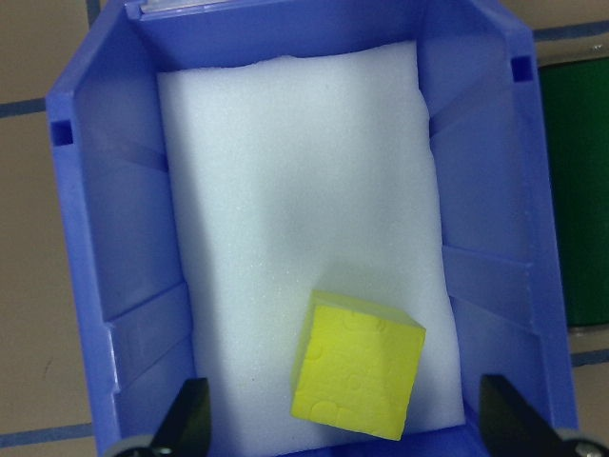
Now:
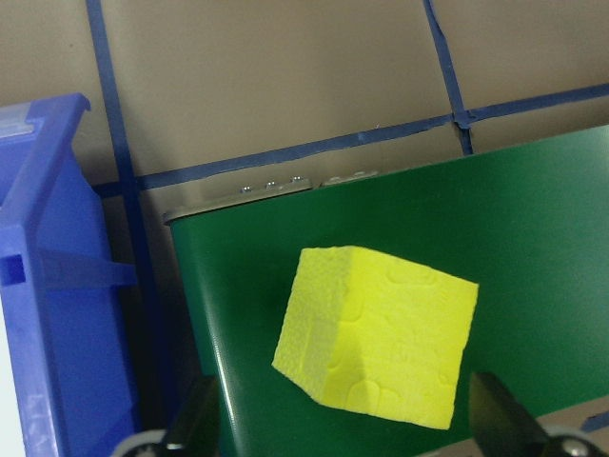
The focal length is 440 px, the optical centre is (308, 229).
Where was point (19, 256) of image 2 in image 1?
[527, 57]
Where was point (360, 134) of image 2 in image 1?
out of view
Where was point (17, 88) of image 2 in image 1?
out of view
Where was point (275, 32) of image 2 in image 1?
out of view
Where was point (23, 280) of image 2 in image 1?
[529, 78]
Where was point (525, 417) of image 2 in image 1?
on the gripper
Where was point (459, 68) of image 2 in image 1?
out of view
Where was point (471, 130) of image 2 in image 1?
out of view
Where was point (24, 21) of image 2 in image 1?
out of view
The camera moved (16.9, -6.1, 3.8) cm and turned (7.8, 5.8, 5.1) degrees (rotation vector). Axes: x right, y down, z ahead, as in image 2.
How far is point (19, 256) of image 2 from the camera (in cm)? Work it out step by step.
Same point in image 1: (527, 57)
Lens distortion: small
With the camera's turn undone = (527, 57) rotated by (-7.8, -5.8, -5.1) degrees = (454, 113)
Disparity in x = 454 - 19 = 435 px
Pixels from centre = 454 - 308 = 146 px
Depth = (focal length × move right - pixels from centre × move ahead) / disparity = (440 × 16.9 - 146 × 3.8) / 435 = (7436 - 554.8) / 435 = 6881.2 / 435 = 15.8 cm
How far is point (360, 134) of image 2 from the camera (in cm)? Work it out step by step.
Same point in image 1: out of view, so can't triangulate
Depth by eye ≈ 32.1 cm
